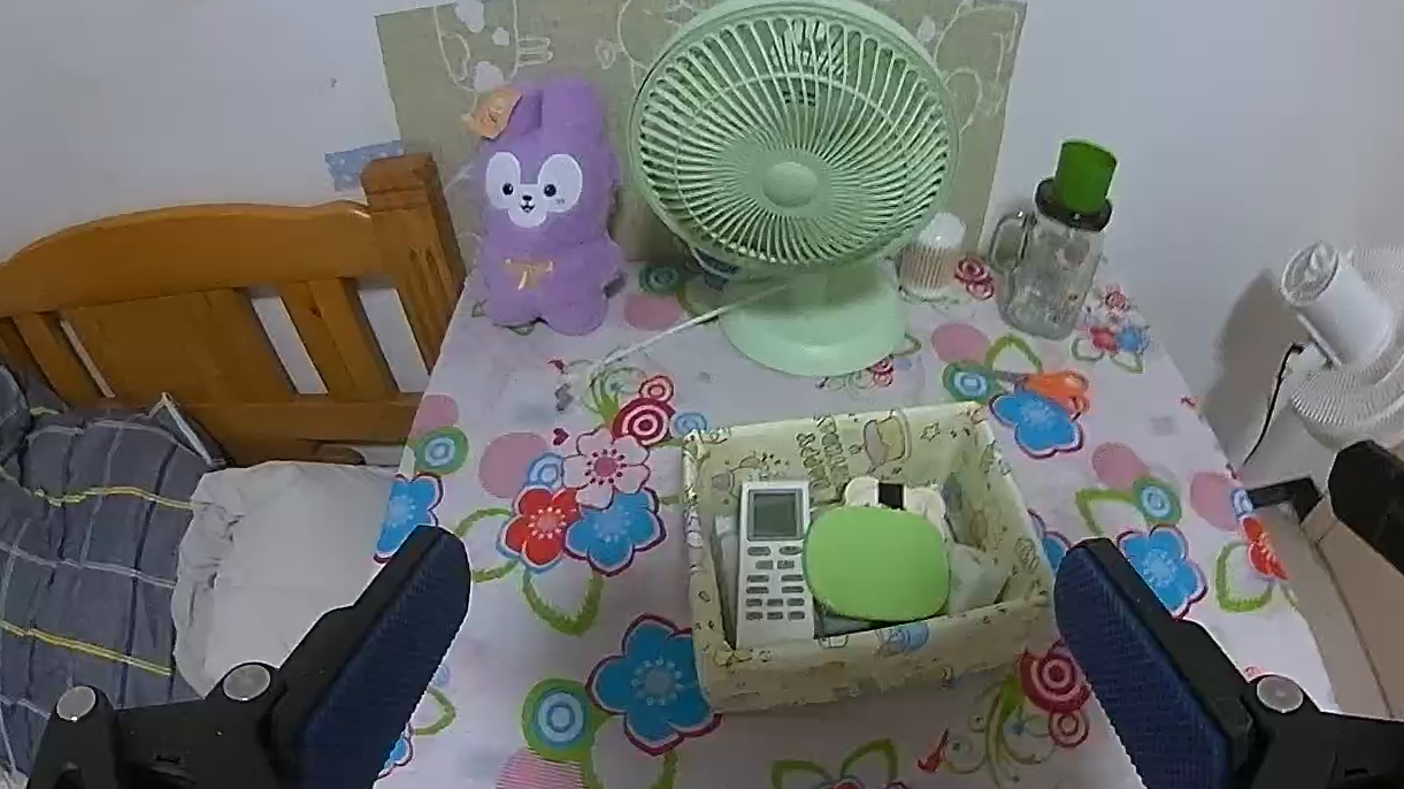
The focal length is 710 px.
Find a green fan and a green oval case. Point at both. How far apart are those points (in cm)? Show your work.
Green fan: at (790, 136), depth ≈ 41.2 cm
Green oval case: at (873, 561), depth ≈ 40.4 cm
Gap in the image plane ≈ 25.9 cm
Depth gap = 41.2 − 40.4 = 0.8 cm
Straight-line distance = √(gap in the image plane² + depth gap²) = √(25.9² + 0.8²) = 25.9 cm
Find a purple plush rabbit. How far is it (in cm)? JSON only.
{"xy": [547, 171], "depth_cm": 57.6}
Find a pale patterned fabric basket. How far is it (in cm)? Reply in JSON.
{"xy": [943, 442], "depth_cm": 46.4}
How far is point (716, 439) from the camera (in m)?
0.43
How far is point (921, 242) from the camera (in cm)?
64.8
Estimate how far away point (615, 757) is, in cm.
36.2
